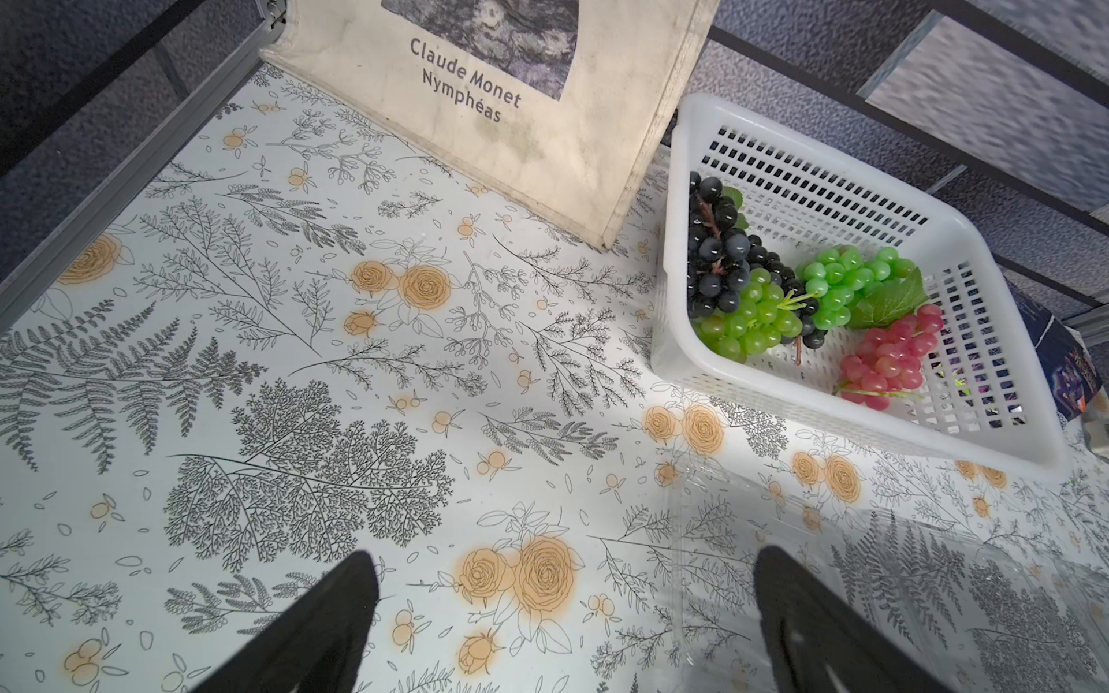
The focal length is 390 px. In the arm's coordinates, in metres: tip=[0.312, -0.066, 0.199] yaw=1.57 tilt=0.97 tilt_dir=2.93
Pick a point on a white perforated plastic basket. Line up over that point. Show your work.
White perforated plastic basket: pixel (818, 200)
Where the gripper would land: (476, 558)
Offset right in the picture ≈ 0.309 m
Offset up in the picture ≈ 0.307 m
Picture right, in the arm's axes = (cos(yaw), sin(yaw)) = (cos(1.57), sin(1.57)) = (0.001, 1.000)
Picture up, in the arm's axes = (-sin(yaw), cos(yaw)) = (-1.000, 0.001)
Move = offset right · picture right + offset up · picture up = 0.309 · (0.001, 1.000) + 0.307 · (-1.000, 0.001) = (-0.307, 0.309) m
New position = tip + move = (0.312, -0.066) + (-0.307, 0.309) = (0.005, 0.243) m
Length of the move = √((-0.307)² + 0.309²) = 0.436 m
Lined up before moving (within 0.02 m)? 0.436 ≥ 0.02, so no
